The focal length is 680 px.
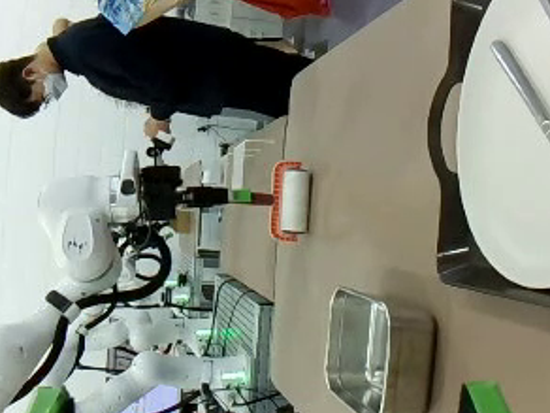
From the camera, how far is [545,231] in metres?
0.473

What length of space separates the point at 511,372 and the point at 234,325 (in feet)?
7.087

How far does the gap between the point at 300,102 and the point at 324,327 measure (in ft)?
1.434

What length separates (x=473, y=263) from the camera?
0.591 m

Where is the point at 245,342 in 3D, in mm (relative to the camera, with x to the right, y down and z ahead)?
(-103, 478, 2380)

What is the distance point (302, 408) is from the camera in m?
1.069

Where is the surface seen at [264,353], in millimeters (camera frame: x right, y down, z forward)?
(-34, 482, 2213)

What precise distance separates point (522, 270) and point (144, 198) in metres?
0.702

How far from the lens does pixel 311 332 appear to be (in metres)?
1.059

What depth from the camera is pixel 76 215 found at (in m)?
1.037

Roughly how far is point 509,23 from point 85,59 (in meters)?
1.865

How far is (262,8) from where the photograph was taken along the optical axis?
12.733ft

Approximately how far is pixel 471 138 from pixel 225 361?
1.861 meters

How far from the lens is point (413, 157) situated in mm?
757

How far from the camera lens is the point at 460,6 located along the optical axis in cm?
61.1

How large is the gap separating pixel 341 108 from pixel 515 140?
50.6cm

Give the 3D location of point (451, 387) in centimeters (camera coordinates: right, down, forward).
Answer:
(16.7, 17.1, 61.8)

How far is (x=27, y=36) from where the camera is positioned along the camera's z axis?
13.024 feet
